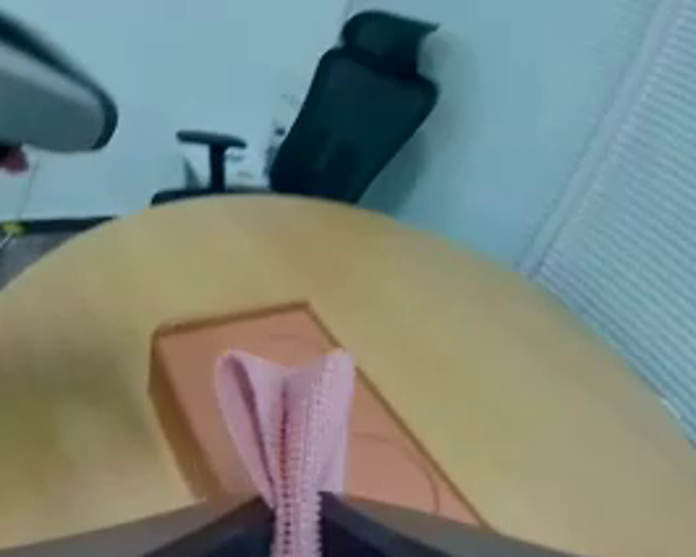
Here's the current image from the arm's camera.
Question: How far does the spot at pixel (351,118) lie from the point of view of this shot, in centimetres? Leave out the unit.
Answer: 120.9

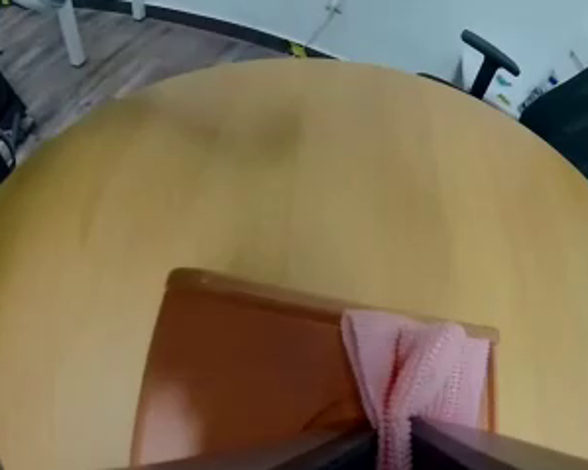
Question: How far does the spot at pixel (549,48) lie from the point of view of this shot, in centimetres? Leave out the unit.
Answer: 95.0

